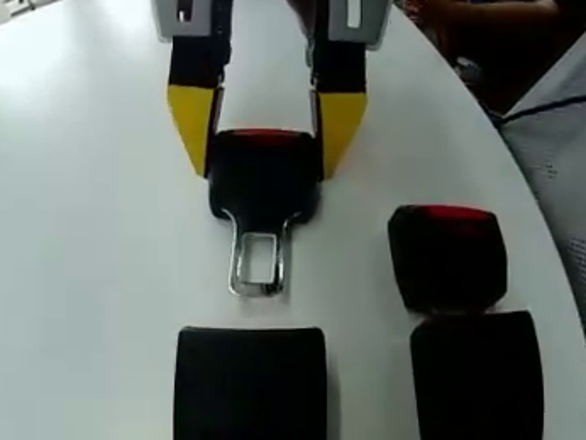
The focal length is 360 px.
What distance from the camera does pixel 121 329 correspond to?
13.3 centimetres

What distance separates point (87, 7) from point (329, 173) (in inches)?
19.21

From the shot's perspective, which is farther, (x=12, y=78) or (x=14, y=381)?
(x=12, y=78)

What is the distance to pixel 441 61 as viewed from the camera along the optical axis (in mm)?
298

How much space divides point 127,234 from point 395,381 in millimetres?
139

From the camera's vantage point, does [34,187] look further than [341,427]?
Yes

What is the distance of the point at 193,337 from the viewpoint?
0.339 ft

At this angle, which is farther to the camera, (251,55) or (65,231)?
(251,55)

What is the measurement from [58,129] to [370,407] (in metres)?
0.26

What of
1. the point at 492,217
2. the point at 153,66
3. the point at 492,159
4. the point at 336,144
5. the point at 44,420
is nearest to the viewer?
the point at 44,420

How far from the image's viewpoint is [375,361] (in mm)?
135

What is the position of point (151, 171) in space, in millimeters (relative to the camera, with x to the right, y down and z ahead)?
(-76, -29, 187)

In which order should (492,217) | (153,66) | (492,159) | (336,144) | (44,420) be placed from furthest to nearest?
(153,66)
(492,159)
(336,144)
(492,217)
(44,420)

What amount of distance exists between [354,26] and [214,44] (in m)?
0.06

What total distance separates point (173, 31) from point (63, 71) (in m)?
0.21

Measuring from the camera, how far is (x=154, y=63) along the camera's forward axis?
0.867 ft

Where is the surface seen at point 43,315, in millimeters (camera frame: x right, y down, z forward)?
(-115, 40, 133)

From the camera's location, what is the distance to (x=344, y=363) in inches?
5.25

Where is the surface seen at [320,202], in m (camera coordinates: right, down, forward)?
(0.014, -0.009, 0.180)

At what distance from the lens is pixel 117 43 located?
0.30 metres

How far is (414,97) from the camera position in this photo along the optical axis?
0.822 ft

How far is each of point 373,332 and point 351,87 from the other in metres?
0.11

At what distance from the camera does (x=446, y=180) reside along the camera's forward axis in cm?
20.1
